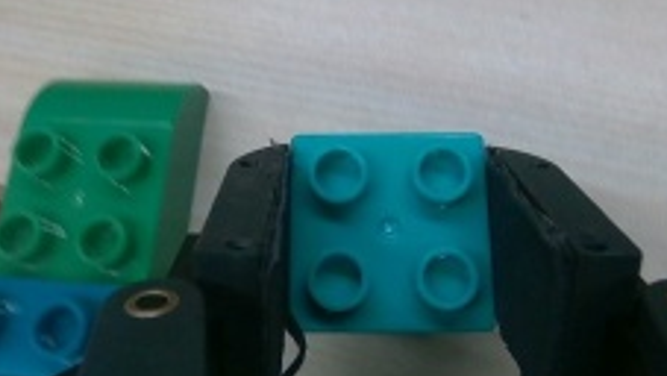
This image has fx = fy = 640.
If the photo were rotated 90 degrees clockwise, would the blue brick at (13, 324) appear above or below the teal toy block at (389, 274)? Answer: above
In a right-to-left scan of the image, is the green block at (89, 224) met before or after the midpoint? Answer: after
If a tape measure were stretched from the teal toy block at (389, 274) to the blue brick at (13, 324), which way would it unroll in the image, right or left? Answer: left
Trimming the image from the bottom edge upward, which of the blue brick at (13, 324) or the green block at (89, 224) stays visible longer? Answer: the green block
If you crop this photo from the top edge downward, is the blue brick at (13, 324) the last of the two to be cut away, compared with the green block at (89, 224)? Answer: yes
